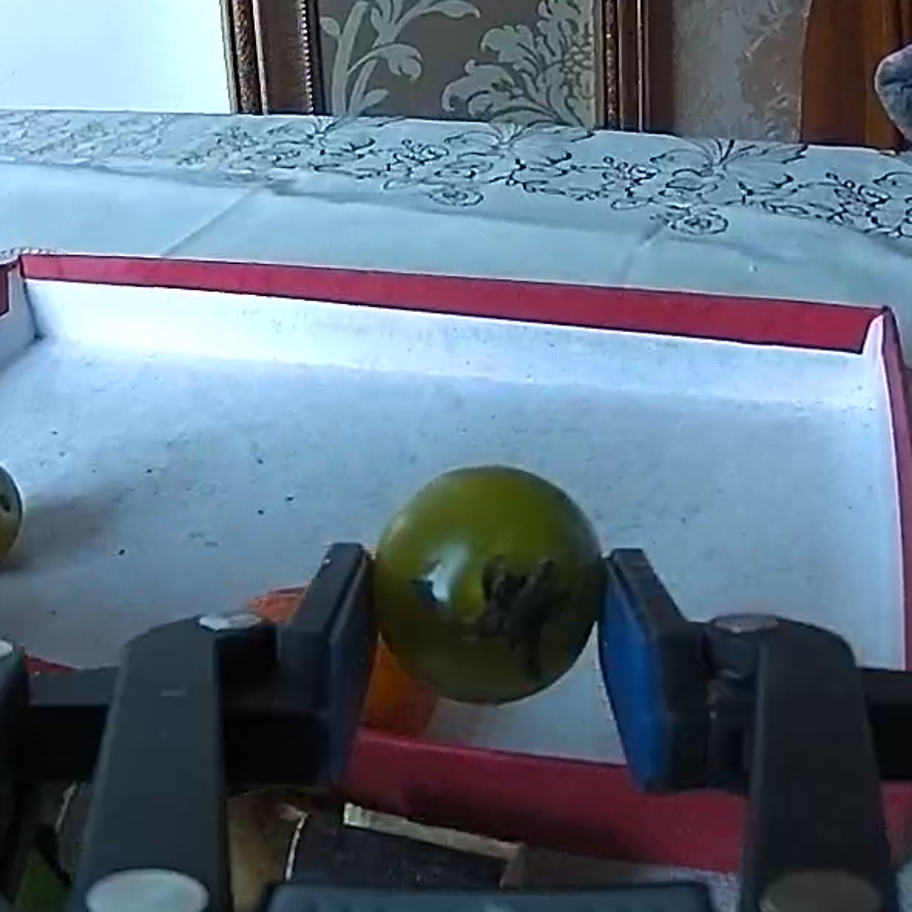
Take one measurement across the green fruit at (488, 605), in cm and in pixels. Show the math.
Real span ≈ 3.0 cm
Endpoints: (488, 466), (488, 705)
Span in the image = 705 − 466 = 239 px
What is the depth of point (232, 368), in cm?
39.5
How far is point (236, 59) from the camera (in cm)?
98.2
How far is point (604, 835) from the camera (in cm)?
19.6
